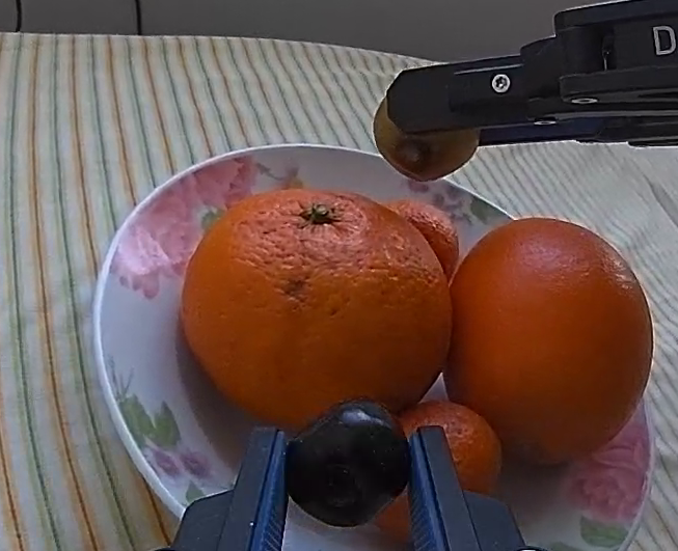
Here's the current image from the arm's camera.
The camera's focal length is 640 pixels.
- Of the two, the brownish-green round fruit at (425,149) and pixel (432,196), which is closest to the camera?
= brownish-green round fruit at (425,149)
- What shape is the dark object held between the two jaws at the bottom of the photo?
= Round, like a ball
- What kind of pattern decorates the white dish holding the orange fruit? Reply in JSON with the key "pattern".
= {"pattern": "pink flowers with green leaves"}
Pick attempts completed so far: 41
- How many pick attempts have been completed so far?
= 41 pick attempts have been completed so far.
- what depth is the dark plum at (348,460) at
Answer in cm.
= 11.3
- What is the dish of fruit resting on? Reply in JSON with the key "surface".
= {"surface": "striped cloth"}
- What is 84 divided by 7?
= Twelve
